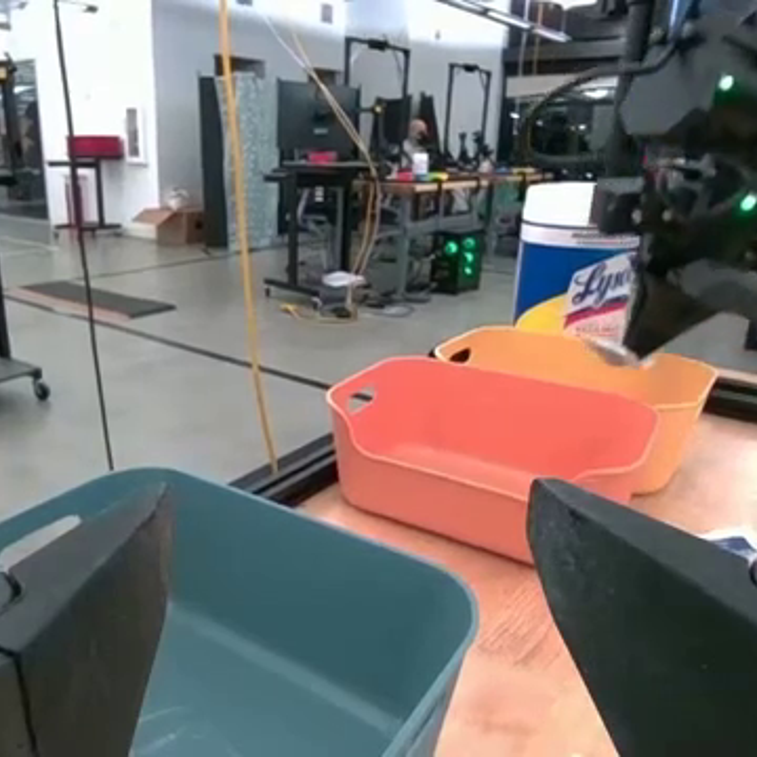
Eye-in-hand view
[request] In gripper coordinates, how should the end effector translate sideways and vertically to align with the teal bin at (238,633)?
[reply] left by 3.4 cm and down by 18.2 cm
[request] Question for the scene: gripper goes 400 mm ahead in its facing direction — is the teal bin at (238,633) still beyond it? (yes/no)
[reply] no
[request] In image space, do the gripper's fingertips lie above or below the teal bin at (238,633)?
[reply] above
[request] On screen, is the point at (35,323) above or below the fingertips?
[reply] above
